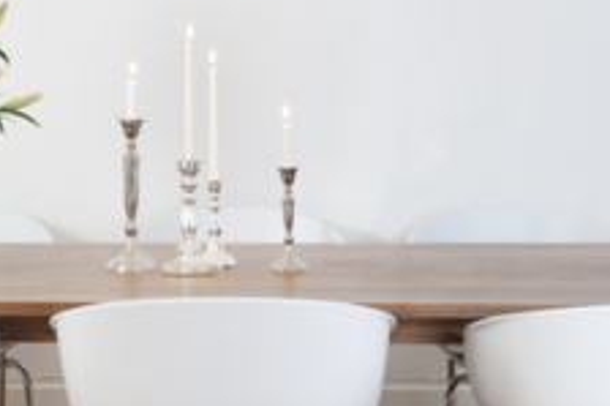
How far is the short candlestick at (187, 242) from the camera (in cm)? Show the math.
Opposite edges: (177, 160), (198, 275)
True span ≈ 22.0 cm
Span in pixels = √((198 - 177)² + (275 - 160)²) = 117 px
Focal length ≈ 1040 px
Distance from the camera = focal length × true span / span in pixels = 1040 × 22.0 / 117 = 195.6 cm
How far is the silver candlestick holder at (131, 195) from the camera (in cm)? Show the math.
Opposite edges: (131, 117), (130, 272)
True span ≈ 29.1 cm
Span in pixels = √((131 - 130)² + (272 - 117)²) = 155 px
Distance from the camera = focal length × true span / span in pixels = 1040 × 29.1 / 155 = 195.3 cm
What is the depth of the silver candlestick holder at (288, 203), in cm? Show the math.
Opposite edges: (281, 166), (291, 273)
True span ≈ 20.5 cm
Span in pixels = √((291 - 281)² + (273 - 166)²) = 107 px
Distance from the camera = focal length × true span / span in pixels = 1040 × 20.5 / 107 = 199.3 cm
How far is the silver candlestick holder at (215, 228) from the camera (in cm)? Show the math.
Opposite edges: (211, 178), (228, 267)
True span ≈ 17.8 cm
Span in pixels = √((228 - 211)² + (267 - 178)²) = 91 px
Distance from the camera = focal length × true span / span in pixels = 1040 × 17.8 / 91 = 203.4 cm
